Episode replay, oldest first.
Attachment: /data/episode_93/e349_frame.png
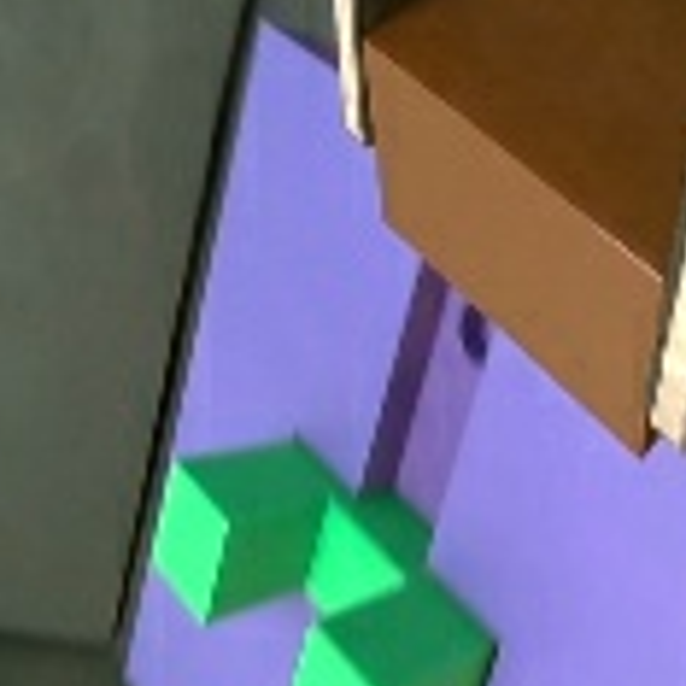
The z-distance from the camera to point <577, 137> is 5.6in.
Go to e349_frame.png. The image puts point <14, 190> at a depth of 17.9in.
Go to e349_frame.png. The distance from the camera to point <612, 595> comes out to 10.2in.
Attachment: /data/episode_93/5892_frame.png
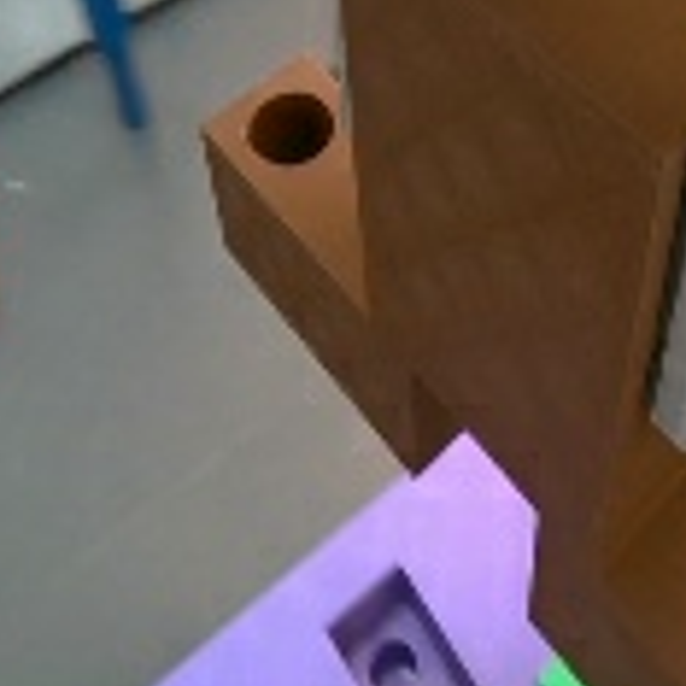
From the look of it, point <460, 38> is 5.2in from the camera.
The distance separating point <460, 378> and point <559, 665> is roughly 4.7in.
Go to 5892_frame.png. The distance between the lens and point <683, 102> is 4.4in.
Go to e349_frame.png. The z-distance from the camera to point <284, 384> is 13.9in.
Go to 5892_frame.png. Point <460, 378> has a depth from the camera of 6.9in.
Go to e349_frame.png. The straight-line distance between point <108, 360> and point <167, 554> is 7.2in.
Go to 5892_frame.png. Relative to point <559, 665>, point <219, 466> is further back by 7.3in.
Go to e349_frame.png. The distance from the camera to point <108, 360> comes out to 19.0in.
